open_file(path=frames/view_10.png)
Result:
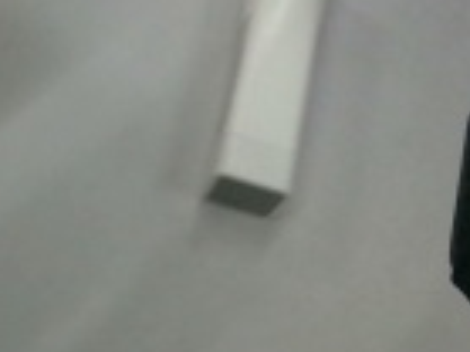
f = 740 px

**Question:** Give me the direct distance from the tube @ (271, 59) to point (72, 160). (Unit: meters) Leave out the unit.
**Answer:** 0.064

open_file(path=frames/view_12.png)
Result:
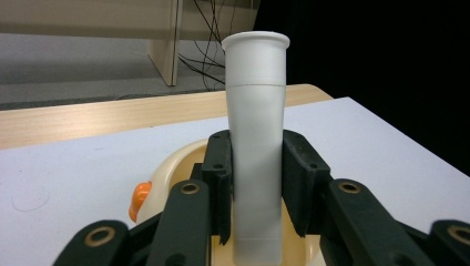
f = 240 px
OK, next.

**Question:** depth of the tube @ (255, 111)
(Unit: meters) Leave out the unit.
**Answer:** 0.083

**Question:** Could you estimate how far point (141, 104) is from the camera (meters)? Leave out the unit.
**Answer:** 0.366

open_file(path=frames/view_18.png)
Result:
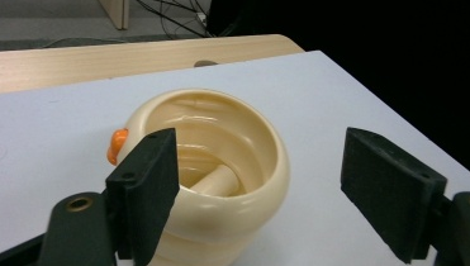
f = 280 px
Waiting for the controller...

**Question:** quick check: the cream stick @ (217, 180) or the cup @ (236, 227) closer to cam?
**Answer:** cup

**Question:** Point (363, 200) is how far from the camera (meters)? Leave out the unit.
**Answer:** 0.089

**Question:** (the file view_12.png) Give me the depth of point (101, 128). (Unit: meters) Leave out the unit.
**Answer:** 0.303

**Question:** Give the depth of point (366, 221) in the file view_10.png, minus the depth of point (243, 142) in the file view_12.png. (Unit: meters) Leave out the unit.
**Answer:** 0.135

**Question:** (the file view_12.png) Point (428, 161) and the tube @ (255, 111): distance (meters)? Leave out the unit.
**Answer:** 0.414

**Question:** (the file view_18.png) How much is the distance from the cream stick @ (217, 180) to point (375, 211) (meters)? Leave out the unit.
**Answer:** 0.141

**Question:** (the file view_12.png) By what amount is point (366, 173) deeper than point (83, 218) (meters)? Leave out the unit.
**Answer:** 0.130

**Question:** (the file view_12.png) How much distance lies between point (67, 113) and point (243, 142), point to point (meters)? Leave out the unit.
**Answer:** 0.320

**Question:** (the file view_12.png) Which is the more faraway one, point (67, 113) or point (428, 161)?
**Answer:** point (428, 161)

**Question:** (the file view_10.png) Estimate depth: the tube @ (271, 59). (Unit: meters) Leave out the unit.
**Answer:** 0.211

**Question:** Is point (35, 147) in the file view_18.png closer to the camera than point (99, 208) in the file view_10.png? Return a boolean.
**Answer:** false

